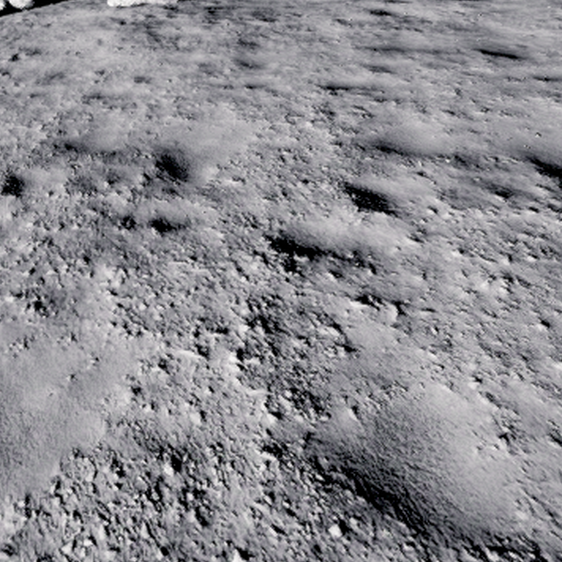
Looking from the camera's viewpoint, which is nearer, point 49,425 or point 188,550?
point 188,550

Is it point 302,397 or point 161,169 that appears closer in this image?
point 302,397

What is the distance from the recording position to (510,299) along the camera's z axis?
3980 mm

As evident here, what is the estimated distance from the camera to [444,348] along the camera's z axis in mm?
3618

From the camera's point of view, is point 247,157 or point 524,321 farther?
point 247,157

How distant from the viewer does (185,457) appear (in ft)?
9.78

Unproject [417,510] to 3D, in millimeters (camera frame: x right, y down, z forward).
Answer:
(672, 1167, 2776)

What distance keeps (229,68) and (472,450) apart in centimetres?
788

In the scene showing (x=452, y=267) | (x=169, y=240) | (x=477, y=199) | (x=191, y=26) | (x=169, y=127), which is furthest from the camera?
(x=191, y=26)

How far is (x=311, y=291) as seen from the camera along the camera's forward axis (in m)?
4.08

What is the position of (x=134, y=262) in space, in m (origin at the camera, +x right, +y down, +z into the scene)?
(-1.33, -0.17, 4.43)

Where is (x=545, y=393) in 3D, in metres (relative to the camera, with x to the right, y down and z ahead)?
(1.55, 0.67, 3.34)

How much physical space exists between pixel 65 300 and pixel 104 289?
1.11 ft

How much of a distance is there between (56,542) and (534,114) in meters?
6.64

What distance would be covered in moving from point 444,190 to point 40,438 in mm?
4205

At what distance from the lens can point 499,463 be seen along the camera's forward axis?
117 inches

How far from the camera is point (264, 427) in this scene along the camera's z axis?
10.3 feet

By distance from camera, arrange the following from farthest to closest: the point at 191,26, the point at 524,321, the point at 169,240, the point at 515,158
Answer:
the point at 191,26
the point at 515,158
the point at 169,240
the point at 524,321

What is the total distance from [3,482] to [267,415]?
1.62m

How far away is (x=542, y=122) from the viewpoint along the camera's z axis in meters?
6.29

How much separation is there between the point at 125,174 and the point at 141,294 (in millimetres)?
2343

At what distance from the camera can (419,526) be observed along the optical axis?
8.91 ft

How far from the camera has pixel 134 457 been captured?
117 inches
